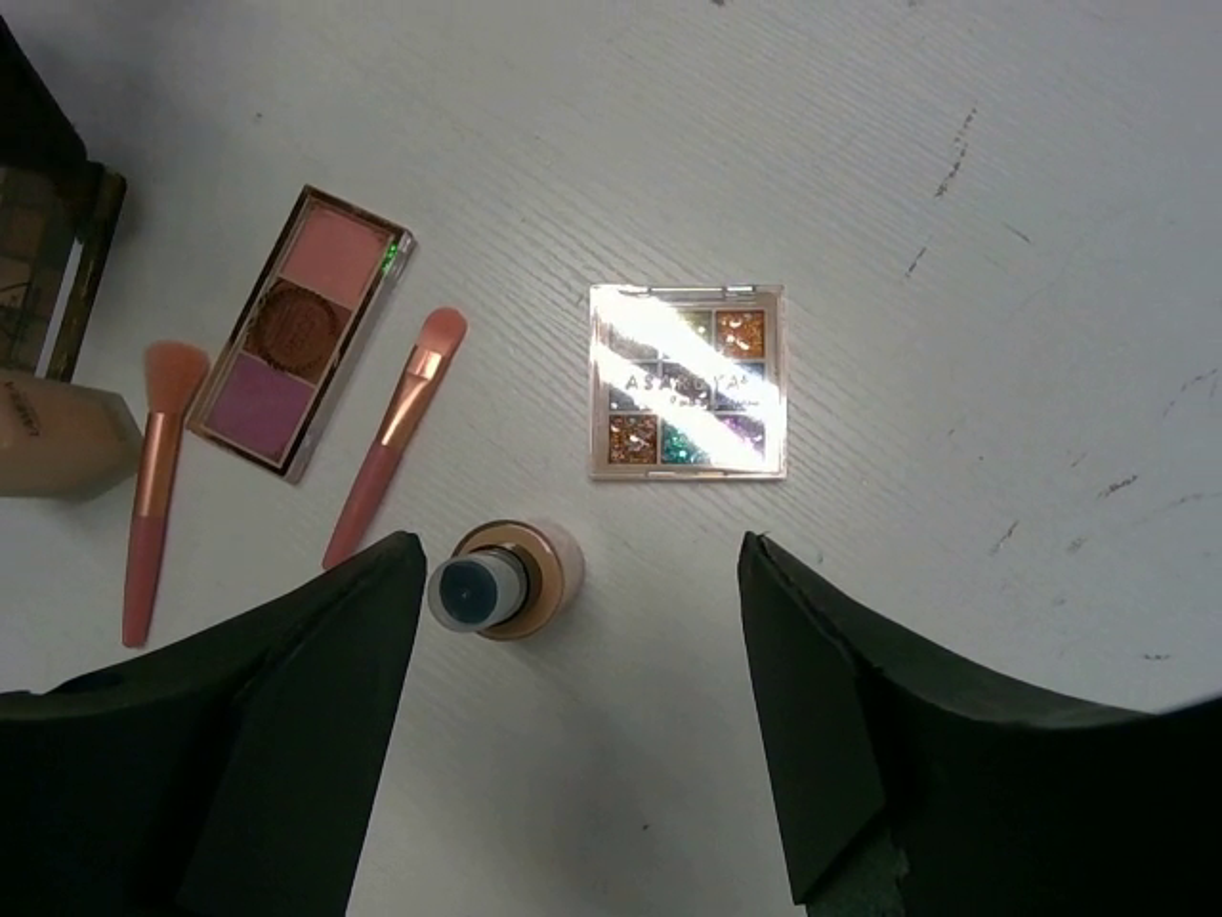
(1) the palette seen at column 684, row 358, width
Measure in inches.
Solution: 2.8 in
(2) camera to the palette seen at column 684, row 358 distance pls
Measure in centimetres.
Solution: 27.6 cm
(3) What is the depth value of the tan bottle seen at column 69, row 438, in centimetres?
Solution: 25.5 cm
